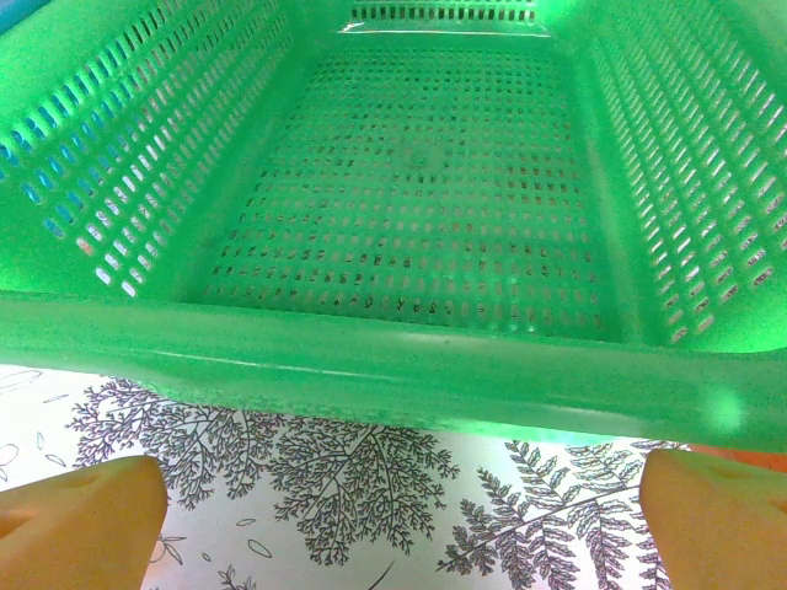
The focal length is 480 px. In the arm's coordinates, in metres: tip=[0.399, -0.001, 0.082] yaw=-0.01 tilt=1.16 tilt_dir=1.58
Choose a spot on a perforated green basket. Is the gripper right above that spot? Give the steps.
Perforated green basket: at (406, 369)
Going straight down, the gripper lands at: (403, 477)
Error right in the image ≈ 0.001 m
Error up in the image ≈ 0.006 m
Image right, in the arm's axes = (cos(yaw), sin(yaw)) = (cos(-0.01), sin(-0.01)) = (1.000, -0.010)
Image up, in the arm's axes = (-sin(yaw), cos(yaw)) = (0.010, 1.000)
Move = error right × image right + error up × image up = 0.001 × (1.000, -0.010) + 0.006 × (0.010, 1.000) = (0.001, 0.006) m
Target = tip + move = (0.399, -0.001) + (0.001, 0.006) = (0.400, 0.005) m
Length of the move = √(0.001² + 0.006²) = 0.006 m
Lined up (within 0.02 m)? 0.006 < 0.02, so yes
